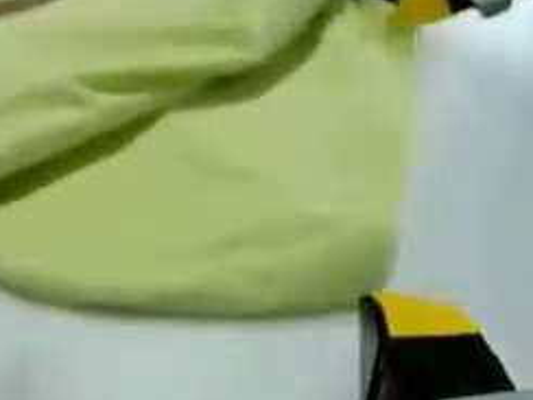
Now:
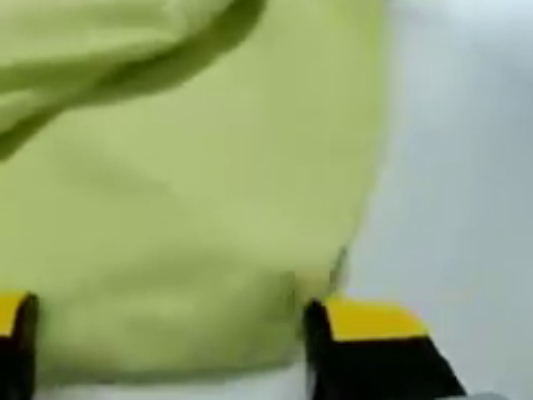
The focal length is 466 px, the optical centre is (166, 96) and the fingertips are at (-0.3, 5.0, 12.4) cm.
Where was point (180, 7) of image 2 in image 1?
[264, 32]
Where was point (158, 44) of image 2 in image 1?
[245, 62]
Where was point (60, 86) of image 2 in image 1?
[165, 91]
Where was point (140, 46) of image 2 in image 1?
[233, 63]
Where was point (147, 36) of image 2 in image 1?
[232, 54]
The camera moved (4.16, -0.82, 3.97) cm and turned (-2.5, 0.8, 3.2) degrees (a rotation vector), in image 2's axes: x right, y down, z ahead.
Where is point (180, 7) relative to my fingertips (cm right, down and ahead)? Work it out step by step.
In image 1: (264, 32)
Lens distortion: small
With the camera's turn undone = (264, 32) rotated by (2.5, -0.8, -3.2) degrees = (254, 6)
Shift in x = 254 - 180 = 74 px
Pixels from centre = 254 - 166 = 88 px
Depth = (focal length · move right - pixels from centre · move ahead) / shift = (466 · 4.16 - 88 · 3.97) / 74 = (1938.56 - 349.36) / 74 = 1589.2 / 74 = 21.5 cm
Right of the camera = (x - centre x) · depth / focal length = (180 - 166) · 21.5 / 466 = 0.6 cm
Down from the camera = (y - centre y) · depth / focal length = (7 - 96) · 21.5 / 466 = -4.1 cm
Offset = (right, down, depth) - fingertips = (0.6, -4.1, 21.5) - (-0.3, 5.0, 12.4) = (0.9, -9.1, 9.1) cm
Between the fingers? no
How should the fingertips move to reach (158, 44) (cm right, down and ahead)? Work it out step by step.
In image 1: (245, 62)
Lens distortion: small
With the camera's turn undone = (245, 62) rotated by (2.5, -0.8, -3.2) degrees = (236, 37)
Shift in x = 236 - 158 = 78 px
Pixels from centre = 236 - 166 = 70 px
Depth = (focal length · move right - pixels from centre · move ahead) / shift = (466 · 4.16 - 70 · 3.97) / 78 = (1938.56 - 277.9) / 78 = 1660.66 / 78 = 21.3 cm
Right of the camera = (x - centre x) · depth / focal length = (158 - 166) · 21.3 / 466 = -0.4 cm
Down from the camera = (y - centre y) · depth / focal length = (44 - 96) · 21.3 / 466 = -2.4 cm
Offset = (right, down, depth) - fingertips = (-0.4, -2.4, 21.3) - (-0.3, 5.0, 12.4) = (-0.1, -7.4, 8.9) cm
Between the fingers? no
